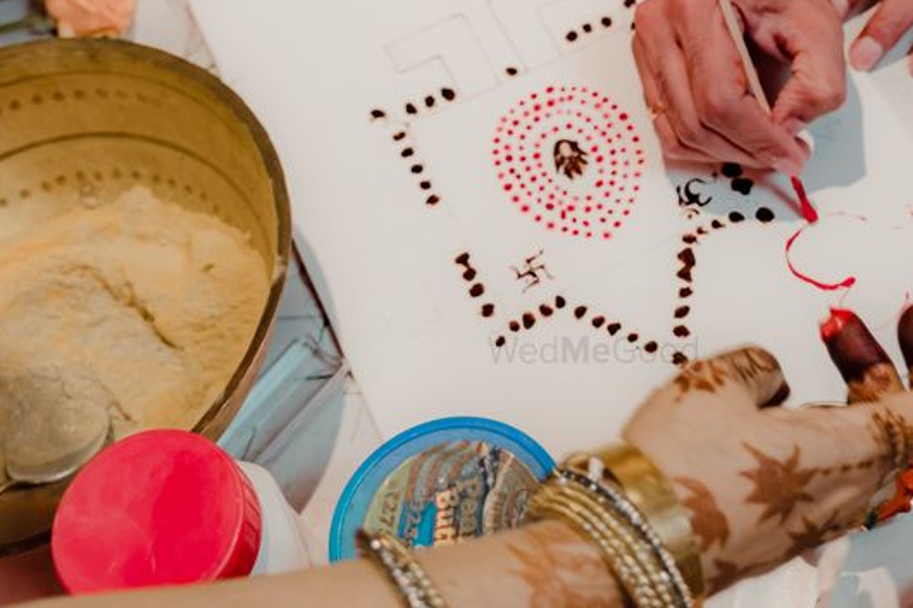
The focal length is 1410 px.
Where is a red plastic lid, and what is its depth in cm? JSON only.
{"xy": [157, 515], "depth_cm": 56.3}
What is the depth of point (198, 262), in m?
0.673
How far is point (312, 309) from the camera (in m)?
0.716
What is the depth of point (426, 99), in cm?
76.1
